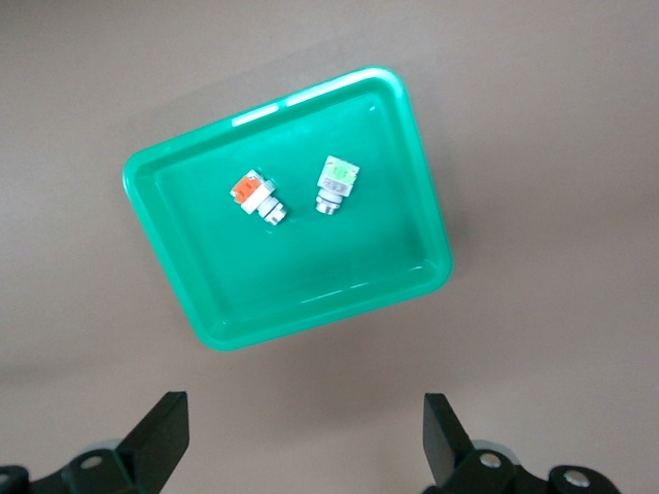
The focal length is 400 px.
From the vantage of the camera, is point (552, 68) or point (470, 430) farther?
point (470, 430)

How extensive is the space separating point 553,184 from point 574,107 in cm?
8.6

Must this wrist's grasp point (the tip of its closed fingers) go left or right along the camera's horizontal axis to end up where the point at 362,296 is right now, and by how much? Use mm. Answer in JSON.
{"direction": "right", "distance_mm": 48}

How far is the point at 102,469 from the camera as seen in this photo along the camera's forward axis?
3.94 inches

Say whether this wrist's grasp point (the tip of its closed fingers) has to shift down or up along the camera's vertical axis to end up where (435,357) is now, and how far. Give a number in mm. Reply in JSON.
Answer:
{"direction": "down", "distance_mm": 82}

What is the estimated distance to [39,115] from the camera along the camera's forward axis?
0.461m

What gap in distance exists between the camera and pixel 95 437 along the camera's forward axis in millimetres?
608

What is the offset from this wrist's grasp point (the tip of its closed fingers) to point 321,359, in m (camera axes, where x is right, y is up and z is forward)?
(-0.005, -0.087, 0.385)

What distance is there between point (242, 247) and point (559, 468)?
1.439 ft

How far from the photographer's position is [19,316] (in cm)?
54.6

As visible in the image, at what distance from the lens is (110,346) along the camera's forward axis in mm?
555

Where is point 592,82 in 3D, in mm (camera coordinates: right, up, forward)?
(282, 183, 429)

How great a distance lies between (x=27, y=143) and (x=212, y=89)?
237 millimetres

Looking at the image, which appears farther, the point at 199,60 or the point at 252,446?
the point at 252,446

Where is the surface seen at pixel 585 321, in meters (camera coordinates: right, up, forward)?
(0.330, -0.092, 0.516)

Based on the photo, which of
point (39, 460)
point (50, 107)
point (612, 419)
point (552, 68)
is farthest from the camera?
point (39, 460)

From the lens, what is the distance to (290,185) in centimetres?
47.4

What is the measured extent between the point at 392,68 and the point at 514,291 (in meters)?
0.310

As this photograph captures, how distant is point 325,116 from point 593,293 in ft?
1.315

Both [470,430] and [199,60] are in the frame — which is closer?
[199,60]

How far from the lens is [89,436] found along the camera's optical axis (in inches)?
23.92

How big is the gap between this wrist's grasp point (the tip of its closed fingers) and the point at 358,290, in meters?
0.347

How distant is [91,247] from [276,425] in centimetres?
35.6

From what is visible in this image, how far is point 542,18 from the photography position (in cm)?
41.1

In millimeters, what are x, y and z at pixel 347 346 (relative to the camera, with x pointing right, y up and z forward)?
(20, -129, 541)

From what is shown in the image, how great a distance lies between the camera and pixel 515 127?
0.446 meters

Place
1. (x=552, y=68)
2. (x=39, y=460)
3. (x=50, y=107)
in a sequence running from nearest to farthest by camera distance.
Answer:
(x=552, y=68) < (x=50, y=107) < (x=39, y=460)
